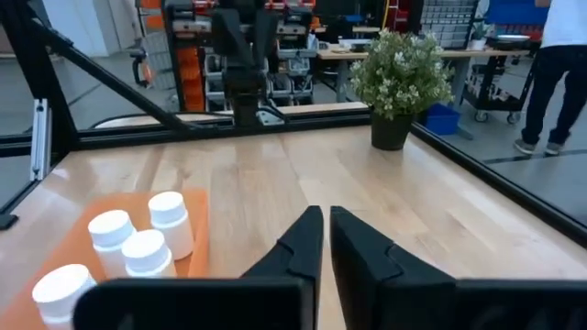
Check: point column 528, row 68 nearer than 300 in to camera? Yes
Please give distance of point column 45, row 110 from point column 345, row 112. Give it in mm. Roughly 649 mm in a straight line.
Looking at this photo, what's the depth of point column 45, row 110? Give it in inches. Around 21.8 in.
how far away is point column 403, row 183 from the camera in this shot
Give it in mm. 515 mm, roughly.
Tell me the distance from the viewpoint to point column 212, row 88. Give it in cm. Roughly 277.7 cm from the viewpoint.
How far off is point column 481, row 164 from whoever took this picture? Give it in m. I'd say 0.546 m.
